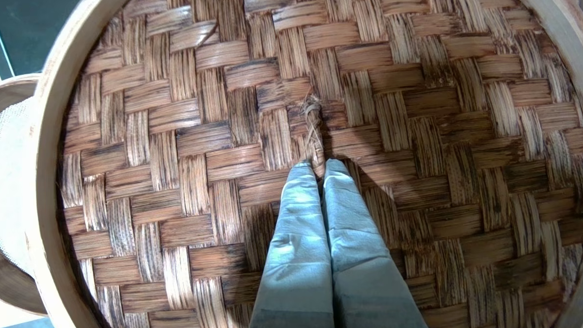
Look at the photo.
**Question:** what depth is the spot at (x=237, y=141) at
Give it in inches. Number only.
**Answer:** 6.1

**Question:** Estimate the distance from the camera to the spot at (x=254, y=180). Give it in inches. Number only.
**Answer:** 5.9

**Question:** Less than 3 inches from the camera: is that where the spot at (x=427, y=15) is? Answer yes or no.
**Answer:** No

